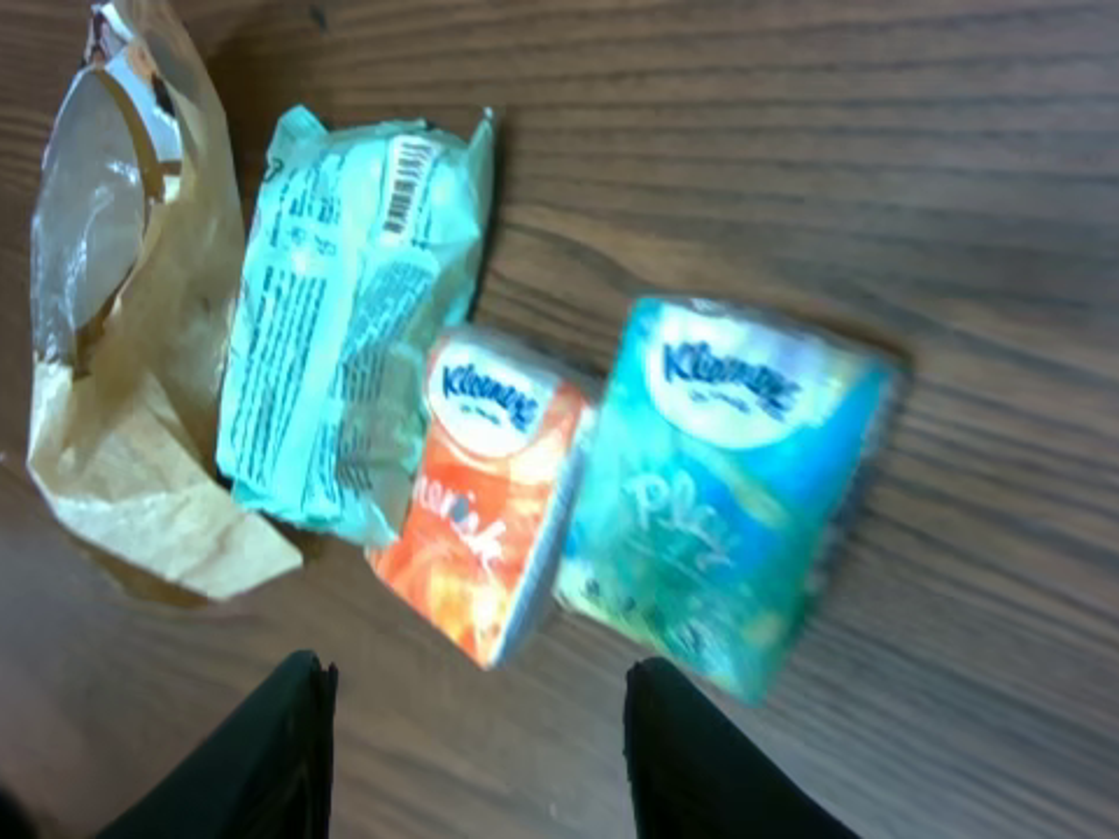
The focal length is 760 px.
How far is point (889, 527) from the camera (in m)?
0.161
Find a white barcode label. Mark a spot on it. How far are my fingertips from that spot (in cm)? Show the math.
Where the fingertips would meet: at (497, 694), depth ≈ 9.5 cm
White barcode label: at (409, 154), depth ≈ 19.9 cm
Forward = object depth - fingertip depth = 19.9 - 9.5 = 10.4 cm
Right of the fingertips ≈ -2.4 cm
Down from the fingertips ≈ -10.4 cm
Total distance = √(forward² + right² + down²) = √(10.4² + (-2.4)² + (-10.4)²) = 14.9 cm
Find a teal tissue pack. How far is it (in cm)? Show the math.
Position in the image: (747, 397)
Edges: (593, 449), (837, 534)
Apparent size = √((837 - 593)² + (534 - 449)²) = 258 px
Real size ≈ 5.3 cm
Depth = focal length · real size / apparent size = 760 · 5.3 / 258 = 15.6 cm
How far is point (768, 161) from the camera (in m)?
0.168
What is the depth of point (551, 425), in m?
0.172
